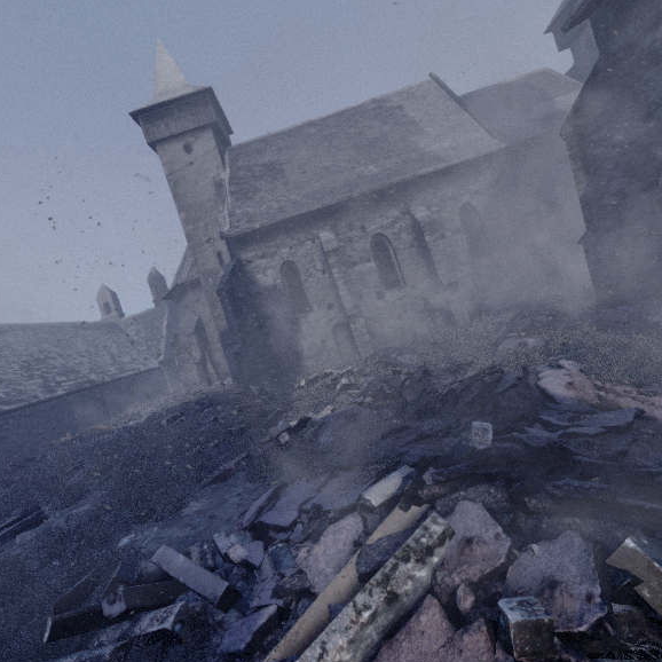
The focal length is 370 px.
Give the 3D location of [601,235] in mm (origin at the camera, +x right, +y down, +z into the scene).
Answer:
(6850, -2431, 9212)

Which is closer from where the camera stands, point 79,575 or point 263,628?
point 263,628

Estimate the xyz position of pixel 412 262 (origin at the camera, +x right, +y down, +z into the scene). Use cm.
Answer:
(379, -317, 1687)

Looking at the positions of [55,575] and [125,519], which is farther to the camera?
[125,519]

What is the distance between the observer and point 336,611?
8.76 ft

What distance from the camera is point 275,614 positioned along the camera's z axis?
2.90 m

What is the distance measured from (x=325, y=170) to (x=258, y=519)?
16.9 metres

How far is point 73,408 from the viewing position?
2156 centimetres

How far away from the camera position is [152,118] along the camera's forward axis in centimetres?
1898

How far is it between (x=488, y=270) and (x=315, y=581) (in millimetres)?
16513

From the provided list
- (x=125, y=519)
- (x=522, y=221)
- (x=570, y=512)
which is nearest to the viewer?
(x=570, y=512)

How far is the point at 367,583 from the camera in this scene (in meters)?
2.53

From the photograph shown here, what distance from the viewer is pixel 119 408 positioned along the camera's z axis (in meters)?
25.7

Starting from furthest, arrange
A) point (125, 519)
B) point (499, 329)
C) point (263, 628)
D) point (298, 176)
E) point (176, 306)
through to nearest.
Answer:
1. point (176, 306)
2. point (298, 176)
3. point (499, 329)
4. point (125, 519)
5. point (263, 628)

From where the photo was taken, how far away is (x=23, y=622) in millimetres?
4009

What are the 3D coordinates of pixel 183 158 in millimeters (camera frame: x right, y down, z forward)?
(-7714, -9086, 19209)

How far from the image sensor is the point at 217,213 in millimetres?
19256

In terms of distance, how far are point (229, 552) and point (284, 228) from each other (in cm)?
1480

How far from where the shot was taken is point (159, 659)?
273 cm

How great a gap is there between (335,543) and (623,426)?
2856 mm

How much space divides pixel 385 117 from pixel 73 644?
2217 centimetres

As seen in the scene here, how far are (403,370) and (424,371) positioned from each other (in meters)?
0.56

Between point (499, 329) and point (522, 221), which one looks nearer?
point (499, 329)
